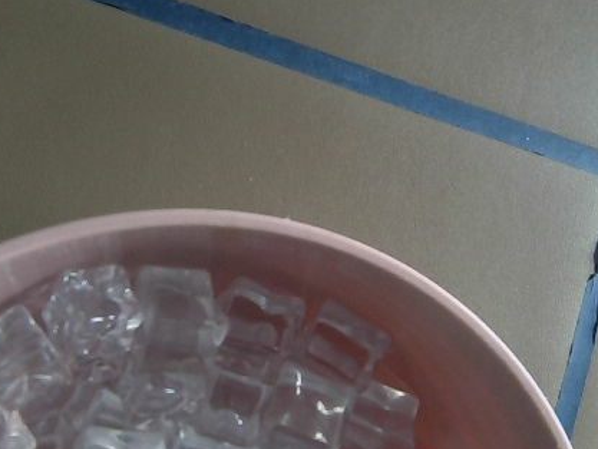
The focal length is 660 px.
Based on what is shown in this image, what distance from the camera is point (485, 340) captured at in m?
0.155

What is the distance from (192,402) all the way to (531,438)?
90mm

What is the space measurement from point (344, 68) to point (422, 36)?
34mm

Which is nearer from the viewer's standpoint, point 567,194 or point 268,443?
point 268,443

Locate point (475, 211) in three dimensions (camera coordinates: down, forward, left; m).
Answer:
(-0.005, 0.259, -0.069)

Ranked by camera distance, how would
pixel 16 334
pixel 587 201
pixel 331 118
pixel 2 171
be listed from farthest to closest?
pixel 587 201
pixel 331 118
pixel 2 171
pixel 16 334

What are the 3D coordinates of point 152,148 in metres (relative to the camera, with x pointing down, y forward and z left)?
(-0.027, 0.234, 0.051)

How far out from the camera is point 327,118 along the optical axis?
0.247 meters

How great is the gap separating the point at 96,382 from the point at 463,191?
0.503 ft

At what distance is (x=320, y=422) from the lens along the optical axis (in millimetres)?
188

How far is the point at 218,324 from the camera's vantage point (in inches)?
7.37

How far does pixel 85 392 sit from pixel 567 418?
0.627ft

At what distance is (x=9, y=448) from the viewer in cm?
17.4

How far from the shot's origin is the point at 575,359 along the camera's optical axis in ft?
0.877

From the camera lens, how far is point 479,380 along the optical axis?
0.170 m

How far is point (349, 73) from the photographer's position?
0.249 m

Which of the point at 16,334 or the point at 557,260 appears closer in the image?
the point at 16,334

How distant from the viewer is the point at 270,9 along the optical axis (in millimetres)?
244

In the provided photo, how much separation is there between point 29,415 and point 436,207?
0.159 metres

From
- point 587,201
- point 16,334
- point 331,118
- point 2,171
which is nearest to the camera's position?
point 16,334

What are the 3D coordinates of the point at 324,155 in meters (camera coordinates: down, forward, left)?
(-0.025, 0.247, -0.010)

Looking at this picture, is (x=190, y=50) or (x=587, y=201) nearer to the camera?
(x=190, y=50)

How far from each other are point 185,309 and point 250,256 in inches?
1.13
